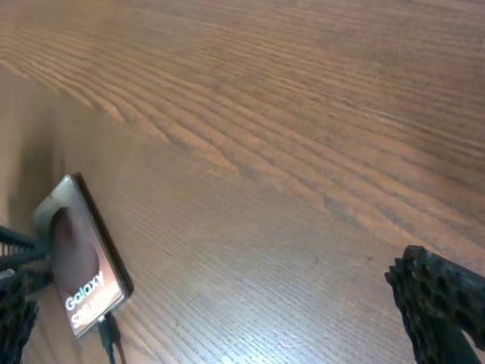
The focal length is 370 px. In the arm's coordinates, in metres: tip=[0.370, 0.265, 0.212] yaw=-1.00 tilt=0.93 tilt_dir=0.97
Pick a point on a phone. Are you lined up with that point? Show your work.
Phone: at (92, 282)
Going straight down, the gripper lands at: (333, 307)
Error right in the picture: about -0.228 m
Error up in the picture: about 0.025 m
Picture right, in the arm's axes = (cos(yaw), sin(yaw)) = (cos(-1.00), sin(-1.00)) = (0.540, -0.841)
Picture up, in the arm's axes = (-sin(yaw), cos(yaw)) = (0.841, 0.540)
Move = error right * picture right + error up * picture up = -0.228 * (0.540, -0.841) + 0.025 * (0.841, 0.540) = (-0.102, 0.205) m
Goal = tip + move = (0.370, 0.265) + (-0.102, 0.205) = (0.268, 0.470) m
Length of the move = sqrt((-0.102)^2 + 0.205^2) = 0.229 m
Lined up (within 0.02 m)? 0.229 >= 0.02, so no
